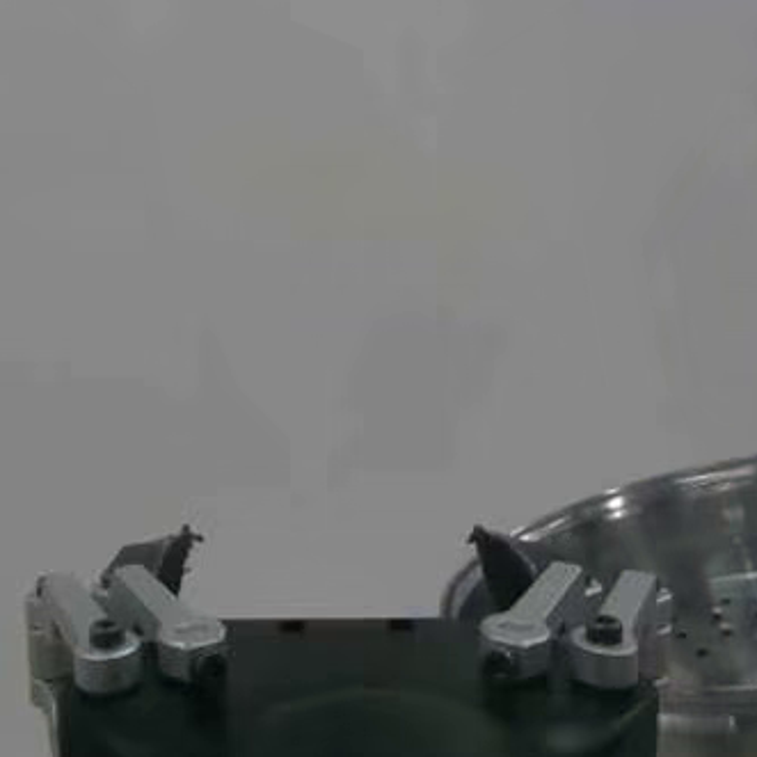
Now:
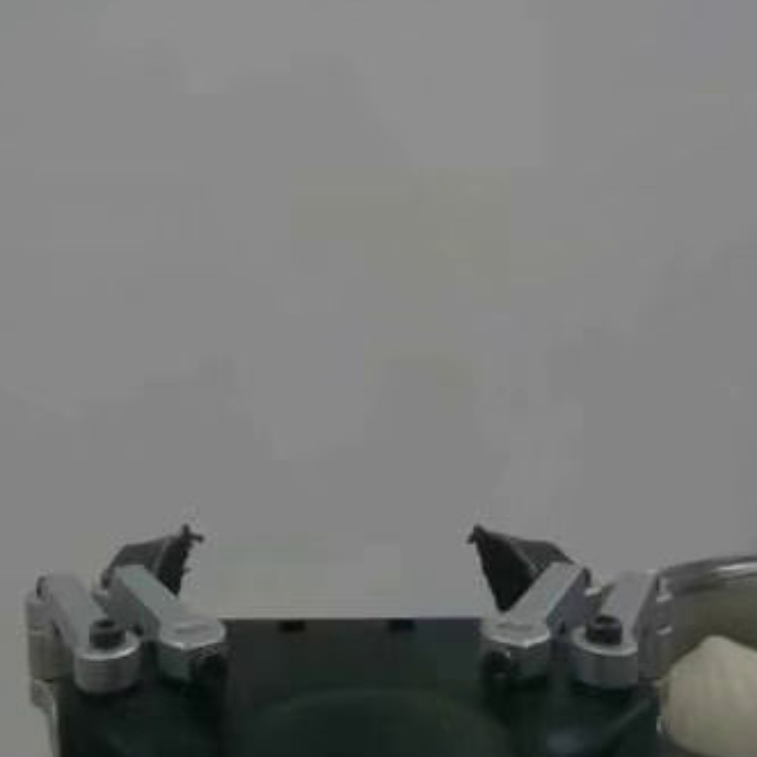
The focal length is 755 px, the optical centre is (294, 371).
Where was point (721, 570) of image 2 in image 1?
[682, 482]
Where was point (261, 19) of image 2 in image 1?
out of view
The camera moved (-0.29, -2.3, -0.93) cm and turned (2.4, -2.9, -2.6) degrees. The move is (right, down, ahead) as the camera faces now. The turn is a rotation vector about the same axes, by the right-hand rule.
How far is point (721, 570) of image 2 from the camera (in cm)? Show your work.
Match in image 1: (682, 482)
Lens distortion: small
Corrected for the turn = (682, 482) rotated by (-2.4, 2.9, 2.6) degrees = (728, 537)
Disparity in y = 537 - 570 = -33 px
Pixels from centre = 537 - 371 = 166 px
Depth = (focal length × move down - pixels from centre × move ahead) / disparity = (755 × (-2.3) - 166 × (-0.93)) / (-33) = (-1736.5 - (-154.38)) / (-33) = -1582.12 / (-33) = 47.9 cm
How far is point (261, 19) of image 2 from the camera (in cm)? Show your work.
Match in image 1: out of view, so can't triangulate
Depth ≈ 46.1 cm
